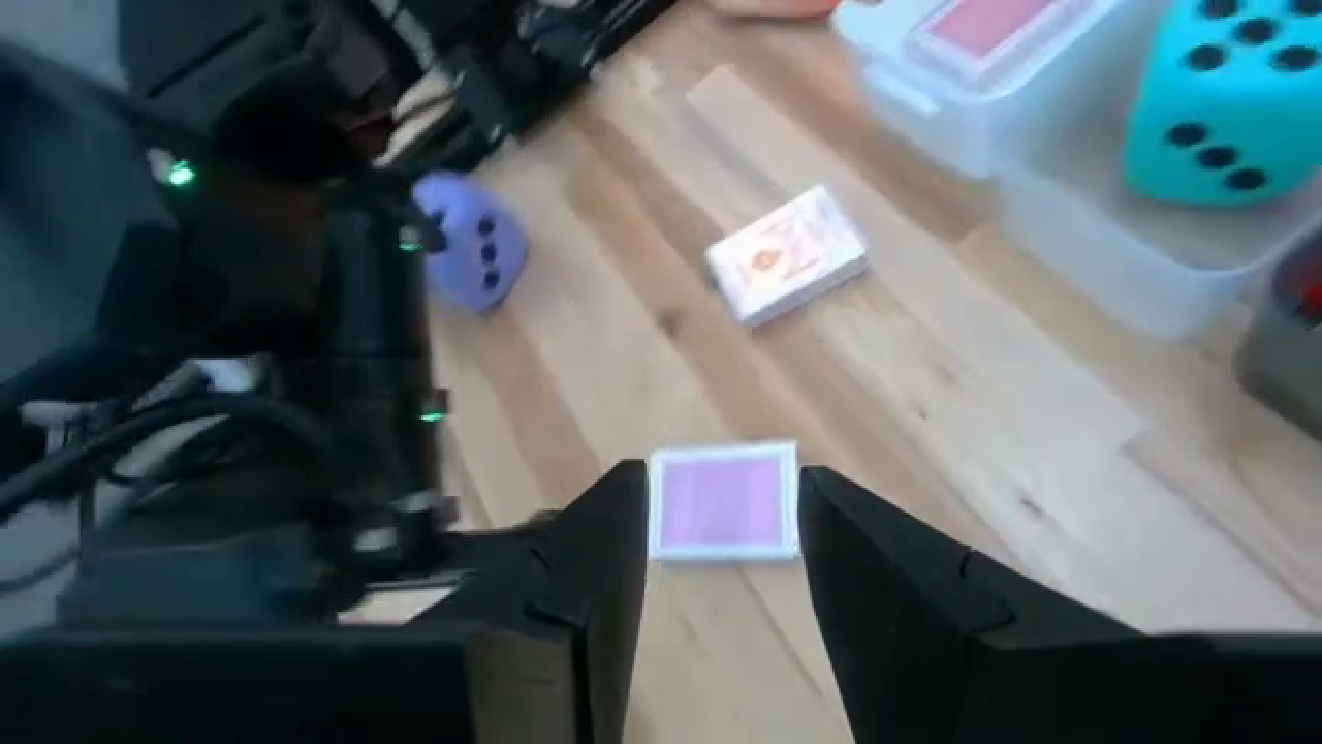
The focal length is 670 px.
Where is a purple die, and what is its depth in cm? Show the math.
Position in the image: (480, 257)
Edges: (463, 176), (485, 309)
Span in the image = √((485 - 463)² + (309 - 176)²) = 135 px
Real span ≈ 10.4 cm
Depth = focal length × real span / span in the image = 670 × 10.4 / 135 = 51.6 cm
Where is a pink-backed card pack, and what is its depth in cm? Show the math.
Position in the image: (724, 488)
Edges: (724, 447), (724, 559)
Span in the image = 559 - 447 = 112 px
Real span ≈ 6.5 cm
Depth = focal length × real span / span in the image = 670 × 6.5 / 112 = 38.9 cm
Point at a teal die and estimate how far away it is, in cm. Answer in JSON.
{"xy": [1223, 143], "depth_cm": 32.4}
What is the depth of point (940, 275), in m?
0.419
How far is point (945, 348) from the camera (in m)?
0.400
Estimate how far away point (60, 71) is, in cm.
14.4
